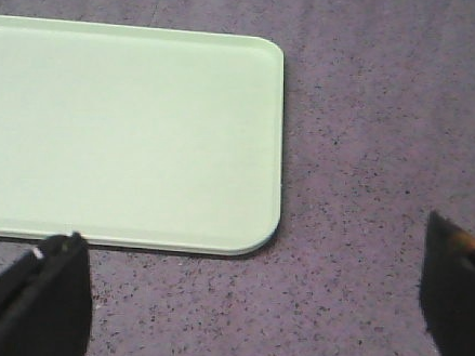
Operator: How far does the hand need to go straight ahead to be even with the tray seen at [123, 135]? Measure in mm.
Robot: Estimated 298 mm.
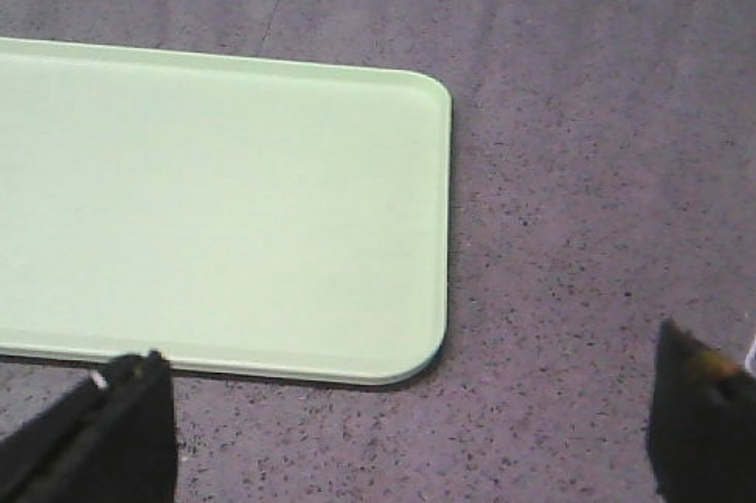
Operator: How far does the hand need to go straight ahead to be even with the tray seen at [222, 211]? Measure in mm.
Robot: Estimated 298 mm.
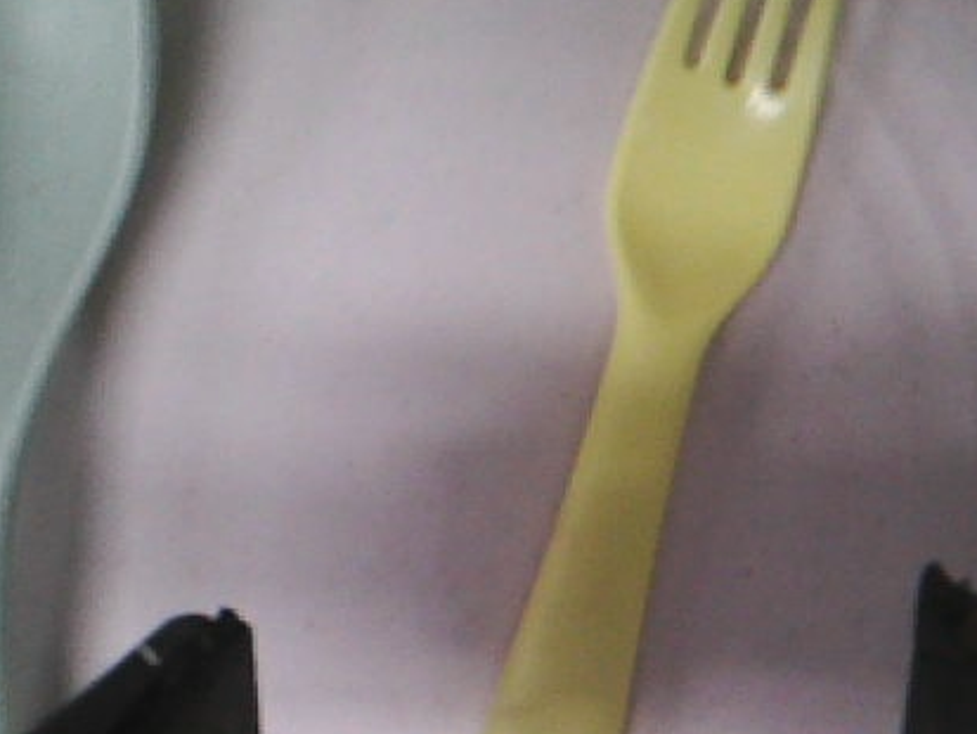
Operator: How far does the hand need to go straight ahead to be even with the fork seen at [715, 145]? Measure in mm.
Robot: Estimated 64 mm.
